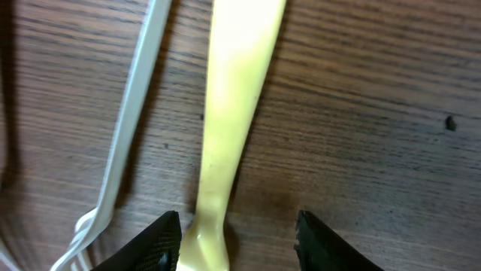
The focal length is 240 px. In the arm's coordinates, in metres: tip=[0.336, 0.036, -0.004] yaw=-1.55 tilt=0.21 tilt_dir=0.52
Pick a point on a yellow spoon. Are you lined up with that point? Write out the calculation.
Yellow spoon: pixel (246, 19)
Where the gripper would land: (241, 209)
Offset right in the picture ≈ 0.002 m
Offset up in the picture ≈ 0.073 m
Picture right, in the arm's axes = (cos(yaw), sin(yaw)) = (cos(-1.55), sin(-1.55)) = (0.021, -1.000)
Picture up, in the arm's axes = (-sin(yaw), cos(yaw)) = (1.000, 0.021)
Move = offset right * picture right + offset up * picture up = 0.002 * (0.021, -1.000) + 0.073 * (1.000, 0.021) = (0.073, 0.000) m
New position = tip + move = (0.336, 0.036) + (0.073, 0.000) = (0.409, 0.036) m
Distance to move = sqrt(0.073^2 + 0.000^2) = 0.073 m
Lined up (within 0.02 m)? 0.073 >= 0.02, so no
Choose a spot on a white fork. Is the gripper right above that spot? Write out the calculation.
White fork: pixel (92, 223)
Where the gripper would land: (241, 209)
Offset right in the picture ≈ -0.066 m
Offset up in the picture ≈ -0.009 m
Picture right, in the arm's axes = (cos(yaw), sin(yaw)) = (cos(-1.55), sin(-1.55)) = (0.021, -1.000)
Picture up, in the arm's axes = (-sin(yaw), cos(yaw)) = (1.000, 0.021)
Move = offset right * picture right + offset up * picture up = -0.066 * (0.021, -1.000) + (-0.009) * (1.000, 0.021) = (-0.010, 0.066) m
New position = tip + move = (0.336, 0.036) + (-0.010, 0.066) = (0.326, 0.102) m
Distance to move = sqrt((-0.010)^2 + 0.066^2) = 0.067 m
Lined up (within 0.02 m)? 0.067 >= 0.02, so no
